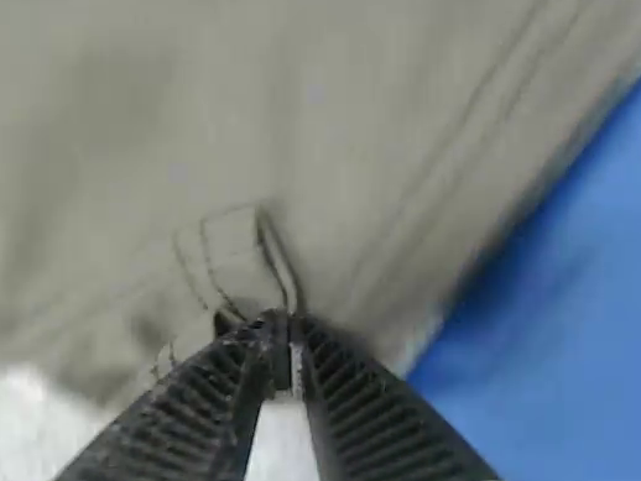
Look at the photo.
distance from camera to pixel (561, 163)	116 millimeters
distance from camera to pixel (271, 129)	123 millimeters
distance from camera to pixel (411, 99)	115 millimeters
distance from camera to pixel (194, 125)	125 millimeters
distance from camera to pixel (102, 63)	121 millimeters
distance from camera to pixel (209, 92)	122 millimeters
